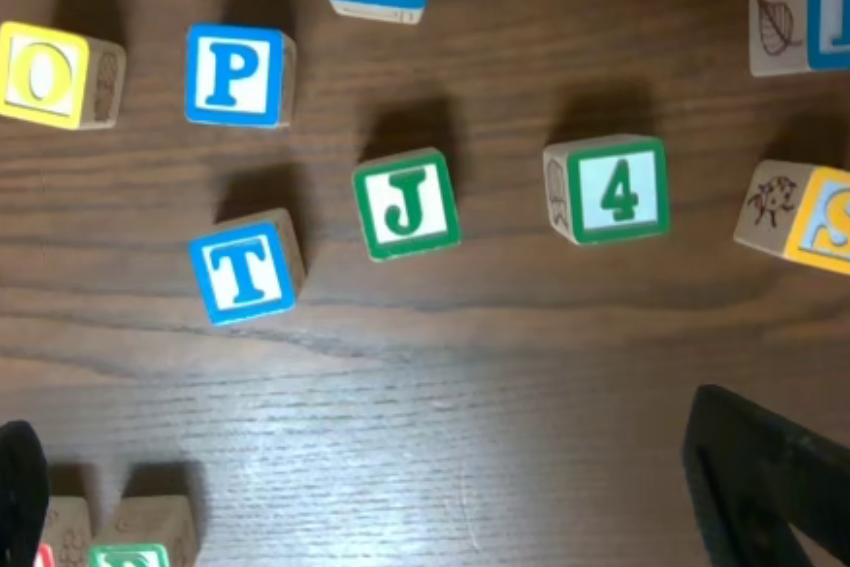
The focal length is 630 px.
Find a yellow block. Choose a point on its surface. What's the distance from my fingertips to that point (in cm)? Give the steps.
Where the fingertips would meet: at (344, 461), depth ≈ 9.5 cm
Yellow block: at (43, 55), depth ≈ 19.9 cm
Forward = object depth - fingertip depth = 19.9 - 9.5 = 10.4 cm
Right of the fingertips ≈ -9.6 cm
Down from the fingertips ≈ -9.0 cm
Distance = sqrt(forward^2 + right^2 + down^2) = sqrt(10.4^2 + (-9.6)^2 + (-9.0)^2) = 16.8 cm
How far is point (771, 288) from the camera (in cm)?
22.6
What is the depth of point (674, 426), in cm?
23.8
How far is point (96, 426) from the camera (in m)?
0.254
